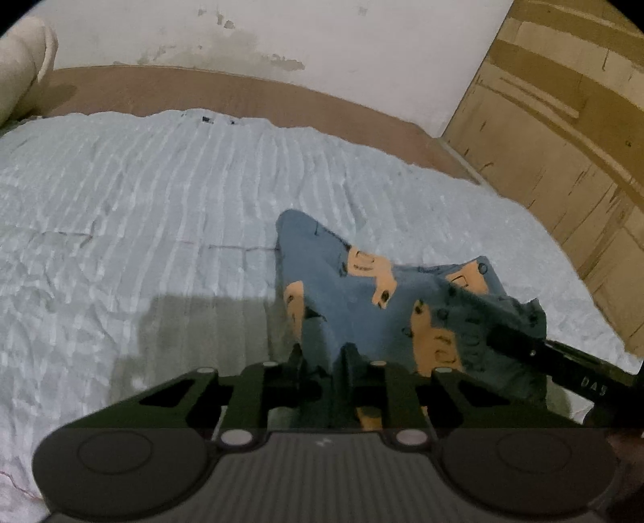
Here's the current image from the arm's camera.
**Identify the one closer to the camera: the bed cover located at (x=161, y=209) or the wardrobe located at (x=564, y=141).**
the bed cover

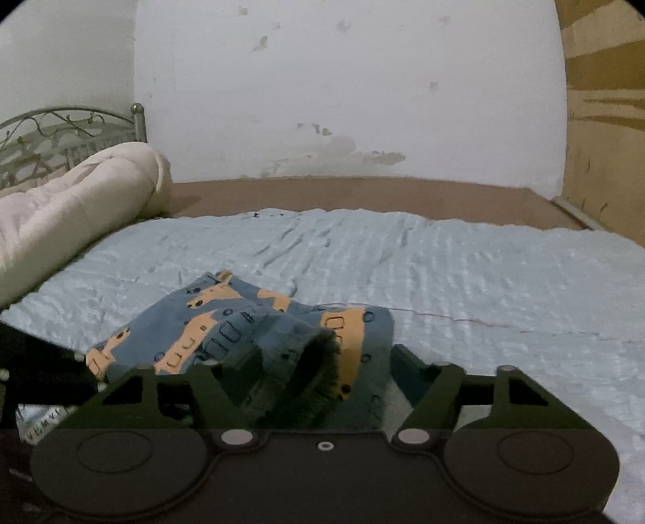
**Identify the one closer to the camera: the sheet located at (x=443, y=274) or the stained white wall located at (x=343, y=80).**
the sheet

